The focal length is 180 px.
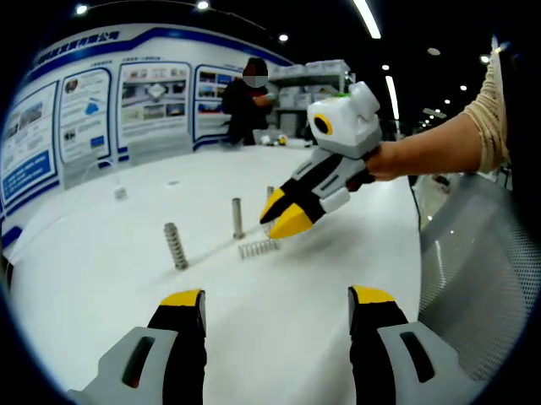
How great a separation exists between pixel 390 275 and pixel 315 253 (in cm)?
10.6

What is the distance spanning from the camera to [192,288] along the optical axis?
161 millimetres

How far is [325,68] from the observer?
6.276ft

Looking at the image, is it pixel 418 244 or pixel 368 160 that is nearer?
pixel 368 160

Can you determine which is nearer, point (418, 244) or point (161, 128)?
point (418, 244)

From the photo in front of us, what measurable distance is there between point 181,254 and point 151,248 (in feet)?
0.251

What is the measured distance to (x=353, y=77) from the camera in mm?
1999

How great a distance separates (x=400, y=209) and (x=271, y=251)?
13.37 inches

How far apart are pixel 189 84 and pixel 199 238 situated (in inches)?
92.51

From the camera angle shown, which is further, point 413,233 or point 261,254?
point 413,233

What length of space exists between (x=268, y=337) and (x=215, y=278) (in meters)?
0.087

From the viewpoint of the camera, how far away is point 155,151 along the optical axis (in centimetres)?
87.8

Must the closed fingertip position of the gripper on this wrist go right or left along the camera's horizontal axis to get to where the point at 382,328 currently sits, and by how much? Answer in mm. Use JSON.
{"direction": "right", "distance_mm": 47}

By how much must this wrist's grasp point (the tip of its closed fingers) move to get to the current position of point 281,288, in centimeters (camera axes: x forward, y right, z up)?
(5.6, 0.5, -2.5)

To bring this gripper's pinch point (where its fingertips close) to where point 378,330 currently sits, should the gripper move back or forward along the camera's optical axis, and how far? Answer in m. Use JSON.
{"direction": "back", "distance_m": 0.059}

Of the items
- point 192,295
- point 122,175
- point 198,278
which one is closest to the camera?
point 192,295

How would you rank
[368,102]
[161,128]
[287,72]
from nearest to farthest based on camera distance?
[368,102]
[161,128]
[287,72]

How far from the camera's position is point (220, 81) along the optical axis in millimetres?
1988

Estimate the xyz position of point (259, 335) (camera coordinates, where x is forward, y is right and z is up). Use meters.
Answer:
(0.121, -0.011, -0.107)

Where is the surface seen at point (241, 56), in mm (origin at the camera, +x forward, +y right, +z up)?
(2028, -496, 2332)

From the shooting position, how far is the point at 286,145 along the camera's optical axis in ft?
4.464

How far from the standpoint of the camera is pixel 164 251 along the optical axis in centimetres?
20.7

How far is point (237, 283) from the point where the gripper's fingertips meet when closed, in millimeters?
75

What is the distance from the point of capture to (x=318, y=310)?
0.476 feet

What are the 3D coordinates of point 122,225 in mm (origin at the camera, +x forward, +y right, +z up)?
(248, -285, -36)

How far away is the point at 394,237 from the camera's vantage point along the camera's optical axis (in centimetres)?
25.2

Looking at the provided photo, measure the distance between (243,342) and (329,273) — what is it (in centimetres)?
12.1
